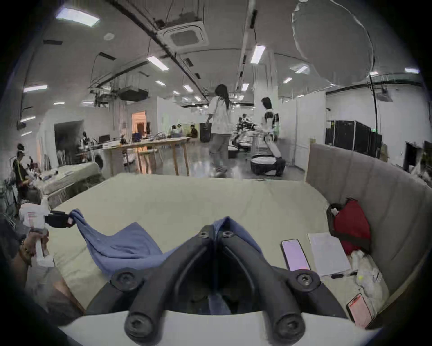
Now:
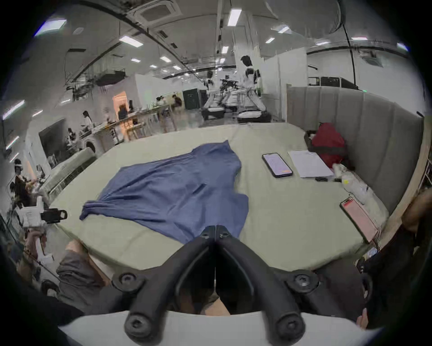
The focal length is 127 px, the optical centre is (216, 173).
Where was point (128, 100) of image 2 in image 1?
[146, 121]
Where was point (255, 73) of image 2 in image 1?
[274, 118]
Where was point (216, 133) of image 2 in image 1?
[230, 192]
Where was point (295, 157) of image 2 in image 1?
[315, 243]
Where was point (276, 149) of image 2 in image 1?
[296, 229]
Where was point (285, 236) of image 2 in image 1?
out of view
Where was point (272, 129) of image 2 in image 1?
[291, 193]
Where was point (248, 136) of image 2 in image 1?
[265, 204]
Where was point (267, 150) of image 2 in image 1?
[286, 232]
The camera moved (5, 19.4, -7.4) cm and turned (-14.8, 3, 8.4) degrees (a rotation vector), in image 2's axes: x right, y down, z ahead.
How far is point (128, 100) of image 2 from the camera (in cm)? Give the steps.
Same point in image 1: (146, 121)
Lens distortion: too large to triangulate
Estimated depth ≈ 523.1 cm
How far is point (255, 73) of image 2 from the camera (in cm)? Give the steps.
Same point in image 1: (274, 118)
Lens distortion: too large to triangulate
Estimated depth ≈ 182.8 cm
